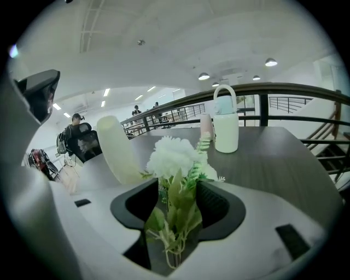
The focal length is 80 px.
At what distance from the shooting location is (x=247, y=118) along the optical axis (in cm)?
50.2

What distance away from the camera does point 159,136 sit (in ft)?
2.402

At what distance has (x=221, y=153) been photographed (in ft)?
0.908

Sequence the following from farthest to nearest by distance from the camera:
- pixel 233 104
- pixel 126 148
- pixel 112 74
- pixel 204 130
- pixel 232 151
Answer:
pixel 112 74, pixel 204 130, pixel 232 151, pixel 233 104, pixel 126 148

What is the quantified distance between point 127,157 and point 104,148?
0.055 metres

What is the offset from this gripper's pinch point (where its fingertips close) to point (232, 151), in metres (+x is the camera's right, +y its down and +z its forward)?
(0.205, -0.009, 0.146)

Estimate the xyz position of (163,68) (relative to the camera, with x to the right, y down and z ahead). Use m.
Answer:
(-0.553, -3.272, 3.114)

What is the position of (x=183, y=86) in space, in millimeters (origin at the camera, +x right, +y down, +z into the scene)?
(467, -3175, 4478)

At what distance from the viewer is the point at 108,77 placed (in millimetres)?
1718

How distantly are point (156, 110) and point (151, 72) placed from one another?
3.008 metres

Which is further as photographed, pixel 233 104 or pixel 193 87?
pixel 193 87

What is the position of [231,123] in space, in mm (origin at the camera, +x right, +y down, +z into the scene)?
(174, -47, 223)

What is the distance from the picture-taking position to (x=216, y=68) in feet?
13.259

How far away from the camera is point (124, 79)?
2.109m

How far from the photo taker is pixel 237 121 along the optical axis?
225mm

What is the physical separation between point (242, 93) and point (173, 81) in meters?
4.353

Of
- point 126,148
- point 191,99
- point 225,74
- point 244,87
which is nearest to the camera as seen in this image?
point 126,148

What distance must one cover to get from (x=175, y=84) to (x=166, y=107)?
13.176 feet

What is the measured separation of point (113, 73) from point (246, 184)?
338.3 cm

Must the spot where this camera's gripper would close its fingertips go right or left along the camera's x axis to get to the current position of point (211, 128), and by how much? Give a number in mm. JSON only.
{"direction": "right", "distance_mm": 169}

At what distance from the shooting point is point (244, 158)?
20.3 centimetres

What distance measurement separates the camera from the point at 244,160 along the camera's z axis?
19.7 cm

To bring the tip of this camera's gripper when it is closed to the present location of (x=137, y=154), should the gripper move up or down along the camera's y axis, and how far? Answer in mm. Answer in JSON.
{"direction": "down", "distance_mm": 39}

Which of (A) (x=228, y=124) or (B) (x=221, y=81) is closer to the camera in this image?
(A) (x=228, y=124)

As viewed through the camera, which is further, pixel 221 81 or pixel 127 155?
pixel 221 81

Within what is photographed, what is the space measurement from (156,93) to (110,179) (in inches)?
261.13

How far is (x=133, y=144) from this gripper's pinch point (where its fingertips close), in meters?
0.641
